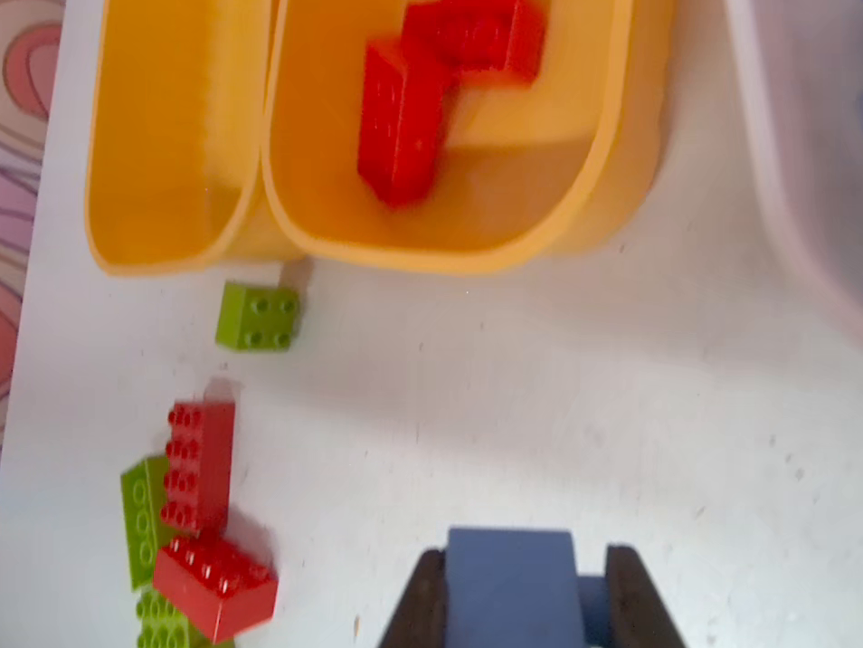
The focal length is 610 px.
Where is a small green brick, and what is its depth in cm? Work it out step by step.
Pixel: (260, 317)
Edges: (256, 352), (261, 285)
Span in pixels = sqrt((261 - 256)**2 + (352 - 285)**2) = 67 px
True span ~ 3.3 cm
Distance = focal length * true span / span in pixels = 610 * 3.3 / 67 = 30.0 cm
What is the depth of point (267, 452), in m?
0.334
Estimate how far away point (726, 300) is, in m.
0.208
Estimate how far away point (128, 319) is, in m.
0.436
